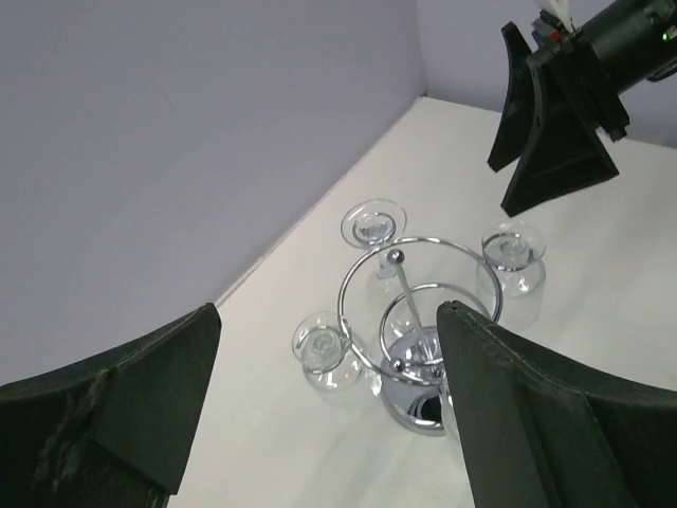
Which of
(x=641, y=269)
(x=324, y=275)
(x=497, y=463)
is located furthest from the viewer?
(x=324, y=275)

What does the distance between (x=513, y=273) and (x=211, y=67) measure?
19.14 inches

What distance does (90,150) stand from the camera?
51.3cm

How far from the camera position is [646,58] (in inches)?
10.22

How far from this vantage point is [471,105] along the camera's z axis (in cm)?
91.9

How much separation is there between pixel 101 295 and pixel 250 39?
43.5 centimetres

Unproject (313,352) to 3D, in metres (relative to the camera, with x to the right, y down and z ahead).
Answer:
(-0.025, 0.083, 0.369)

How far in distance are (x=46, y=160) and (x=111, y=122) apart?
0.288ft

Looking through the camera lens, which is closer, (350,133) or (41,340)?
(41,340)

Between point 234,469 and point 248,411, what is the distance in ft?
0.261

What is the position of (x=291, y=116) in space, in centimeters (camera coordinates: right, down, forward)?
(-8.7, -24.7, 71.9)

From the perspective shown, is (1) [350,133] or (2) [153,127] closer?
(2) [153,127]

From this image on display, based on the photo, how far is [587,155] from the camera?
0.941 feet

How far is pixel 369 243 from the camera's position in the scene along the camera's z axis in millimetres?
425

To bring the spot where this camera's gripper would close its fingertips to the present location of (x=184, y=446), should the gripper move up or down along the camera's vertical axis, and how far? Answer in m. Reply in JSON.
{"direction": "down", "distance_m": 0.036}

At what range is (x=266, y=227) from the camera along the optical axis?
30.86 inches

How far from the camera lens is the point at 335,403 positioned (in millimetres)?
582

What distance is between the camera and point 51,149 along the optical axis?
0.482 m

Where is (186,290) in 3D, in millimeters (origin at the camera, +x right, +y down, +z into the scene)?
(-266, 54, 711)

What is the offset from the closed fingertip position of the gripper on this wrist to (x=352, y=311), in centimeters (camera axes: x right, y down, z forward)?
(2.5, 6.5, 51.5)

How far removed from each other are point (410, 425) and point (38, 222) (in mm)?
530

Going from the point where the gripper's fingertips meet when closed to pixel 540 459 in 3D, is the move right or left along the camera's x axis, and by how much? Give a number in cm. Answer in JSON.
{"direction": "right", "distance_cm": 4.2}

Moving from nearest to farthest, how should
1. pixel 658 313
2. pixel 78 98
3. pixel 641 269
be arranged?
pixel 78 98, pixel 658 313, pixel 641 269

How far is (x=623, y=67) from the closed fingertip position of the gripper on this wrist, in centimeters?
26.3

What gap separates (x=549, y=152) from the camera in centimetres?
29.3

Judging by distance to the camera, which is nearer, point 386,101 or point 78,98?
point 78,98

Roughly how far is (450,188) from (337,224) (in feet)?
0.715
